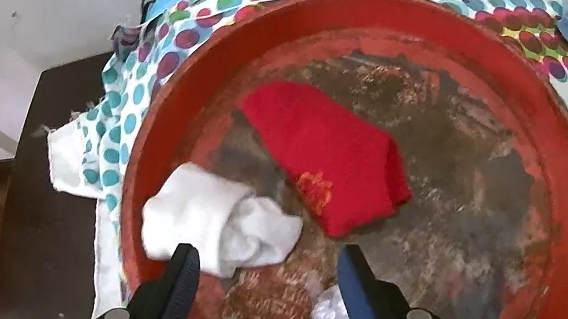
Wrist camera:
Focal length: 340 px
Prompt: Does the width of the red sock at (342, 163) exceed 1.1 in? Write 1 for yes and 0 for no.
Response: 1

Prompt: Estimate the distance that separates the worn red round tray at (494, 241) and the white cloth at (237, 228). (Unit: inches) Digits only.
Response: 6.6

Prompt: Camera distance of the red sock at (342, 163)? (Unit: inches) Digits only.
Response: 6.7

